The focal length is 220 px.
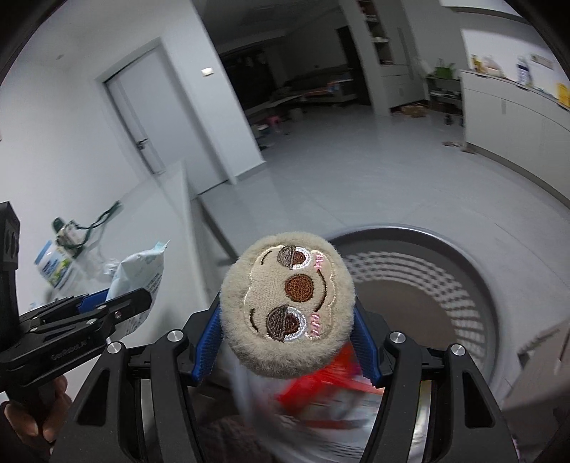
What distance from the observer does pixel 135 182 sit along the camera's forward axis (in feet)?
5.907

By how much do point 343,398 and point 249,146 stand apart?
2393 mm

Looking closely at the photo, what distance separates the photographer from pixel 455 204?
1.084m

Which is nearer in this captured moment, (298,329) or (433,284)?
(298,329)

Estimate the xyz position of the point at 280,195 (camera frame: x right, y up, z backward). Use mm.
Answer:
(-46, 395, -1806)

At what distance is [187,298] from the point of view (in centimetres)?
22.2

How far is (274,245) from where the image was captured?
109mm

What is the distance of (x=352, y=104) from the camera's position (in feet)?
11.896

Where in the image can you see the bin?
(473, 285)

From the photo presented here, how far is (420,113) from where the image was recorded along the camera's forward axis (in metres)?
2.338

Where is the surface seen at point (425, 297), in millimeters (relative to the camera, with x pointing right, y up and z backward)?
(180, -71, -237)

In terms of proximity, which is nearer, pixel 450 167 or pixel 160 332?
pixel 160 332

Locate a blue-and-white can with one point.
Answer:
[53,265]

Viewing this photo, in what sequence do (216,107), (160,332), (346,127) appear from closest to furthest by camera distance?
(160,332), (216,107), (346,127)

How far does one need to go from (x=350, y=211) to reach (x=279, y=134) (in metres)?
2.528

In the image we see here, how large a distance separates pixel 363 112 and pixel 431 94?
127.5 centimetres

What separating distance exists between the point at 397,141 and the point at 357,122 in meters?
0.998

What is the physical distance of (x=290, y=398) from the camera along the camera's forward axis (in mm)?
174

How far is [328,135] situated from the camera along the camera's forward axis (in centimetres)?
258.8
